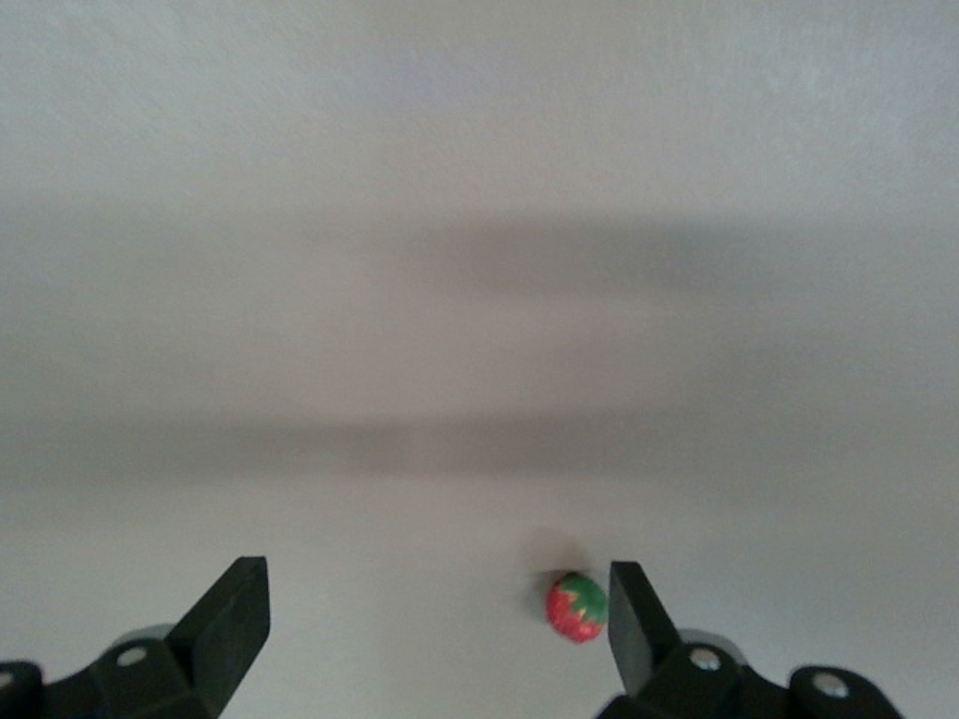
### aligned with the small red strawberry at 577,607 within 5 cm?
nope

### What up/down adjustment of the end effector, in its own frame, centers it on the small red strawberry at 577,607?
down by 3.0 in

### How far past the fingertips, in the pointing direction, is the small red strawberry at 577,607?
approx. 4.5 in

